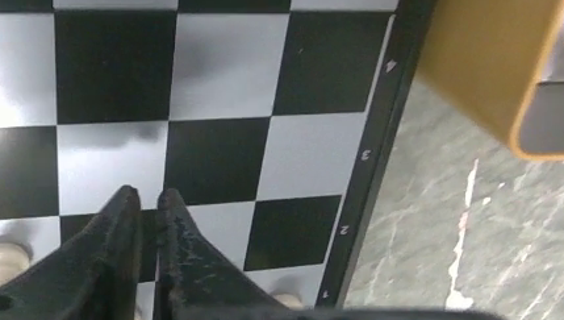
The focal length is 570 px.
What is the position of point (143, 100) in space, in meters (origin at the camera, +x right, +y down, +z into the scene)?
(-0.038, -0.016, 0.153)

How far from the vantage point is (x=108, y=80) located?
0.146 metres

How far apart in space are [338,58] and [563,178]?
0.144 metres

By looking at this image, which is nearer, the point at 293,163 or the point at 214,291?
the point at 214,291

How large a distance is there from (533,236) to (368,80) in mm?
146

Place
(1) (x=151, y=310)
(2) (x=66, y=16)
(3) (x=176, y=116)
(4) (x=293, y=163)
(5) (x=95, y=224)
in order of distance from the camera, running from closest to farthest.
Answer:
(1) (x=151, y=310), (5) (x=95, y=224), (2) (x=66, y=16), (3) (x=176, y=116), (4) (x=293, y=163)

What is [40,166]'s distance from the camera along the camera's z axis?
0.152 metres

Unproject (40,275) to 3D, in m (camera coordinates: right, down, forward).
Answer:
(-0.037, 0.018, 0.082)

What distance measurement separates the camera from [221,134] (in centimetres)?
16.9

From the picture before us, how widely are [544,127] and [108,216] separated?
148mm

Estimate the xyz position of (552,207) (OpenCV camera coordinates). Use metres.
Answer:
(0.116, 0.020, 0.275)

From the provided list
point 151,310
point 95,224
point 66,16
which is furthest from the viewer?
point 66,16

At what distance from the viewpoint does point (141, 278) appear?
0.085m

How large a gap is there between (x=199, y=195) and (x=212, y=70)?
43 millimetres

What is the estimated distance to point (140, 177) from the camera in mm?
167

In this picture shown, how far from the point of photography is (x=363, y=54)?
0.173 meters

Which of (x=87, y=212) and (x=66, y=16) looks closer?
(x=66, y=16)

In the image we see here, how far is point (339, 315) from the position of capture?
0.036 meters

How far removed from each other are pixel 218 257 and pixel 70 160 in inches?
3.00

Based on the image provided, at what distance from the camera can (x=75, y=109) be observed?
14.7 centimetres

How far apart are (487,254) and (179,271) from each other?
22.0 centimetres

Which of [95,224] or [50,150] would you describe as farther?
[50,150]

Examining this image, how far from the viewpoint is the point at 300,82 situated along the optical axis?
170mm
